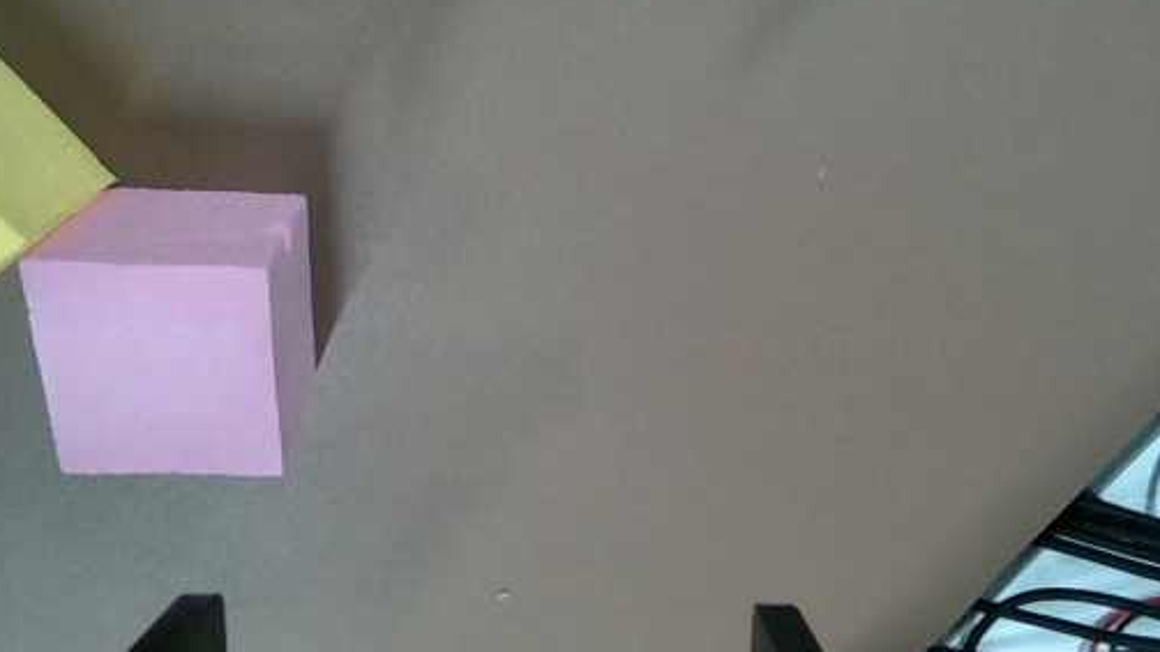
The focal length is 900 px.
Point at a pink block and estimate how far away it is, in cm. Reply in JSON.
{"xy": [167, 296], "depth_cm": 22.0}
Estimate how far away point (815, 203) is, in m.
0.290
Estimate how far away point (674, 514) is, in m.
0.336
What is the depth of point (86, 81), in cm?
25.5
